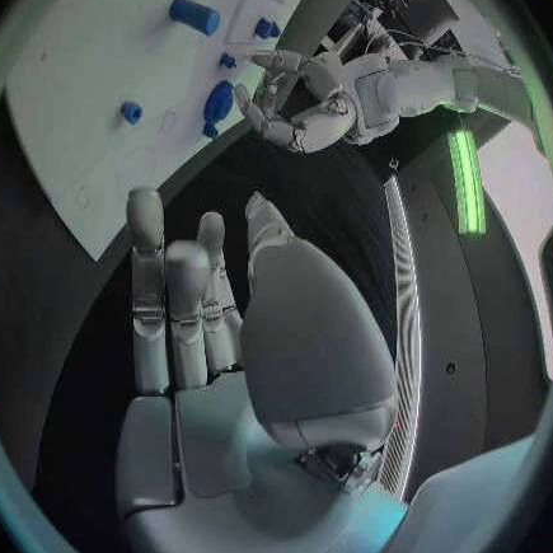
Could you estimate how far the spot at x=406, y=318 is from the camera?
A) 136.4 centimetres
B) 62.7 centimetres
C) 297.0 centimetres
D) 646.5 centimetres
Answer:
A)
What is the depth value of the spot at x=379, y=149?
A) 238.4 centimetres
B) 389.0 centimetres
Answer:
A)
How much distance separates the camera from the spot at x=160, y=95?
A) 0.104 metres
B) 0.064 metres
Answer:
A)
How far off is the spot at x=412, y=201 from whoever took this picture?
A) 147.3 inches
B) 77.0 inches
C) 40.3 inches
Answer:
B)
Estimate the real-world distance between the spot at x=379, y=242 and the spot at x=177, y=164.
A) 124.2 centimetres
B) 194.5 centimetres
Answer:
B)
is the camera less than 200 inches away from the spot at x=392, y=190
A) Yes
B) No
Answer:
A)
